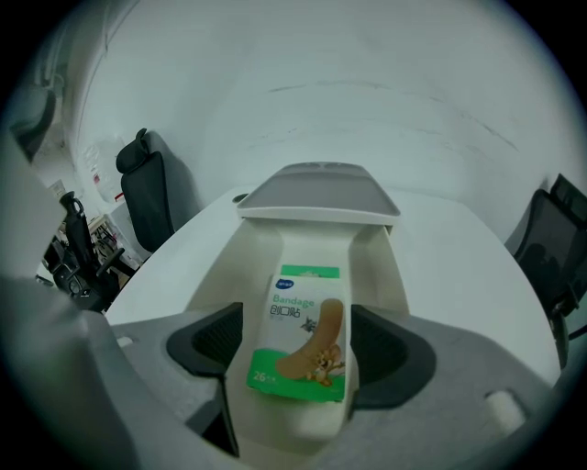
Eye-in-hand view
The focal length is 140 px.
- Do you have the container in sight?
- yep
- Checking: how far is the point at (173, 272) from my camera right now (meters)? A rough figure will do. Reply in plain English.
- About 0.21 m from the camera.
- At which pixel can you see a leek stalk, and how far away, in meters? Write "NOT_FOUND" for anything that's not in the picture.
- NOT_FOUND
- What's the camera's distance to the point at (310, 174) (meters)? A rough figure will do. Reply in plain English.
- It's roughly 0.25 m from the lens.
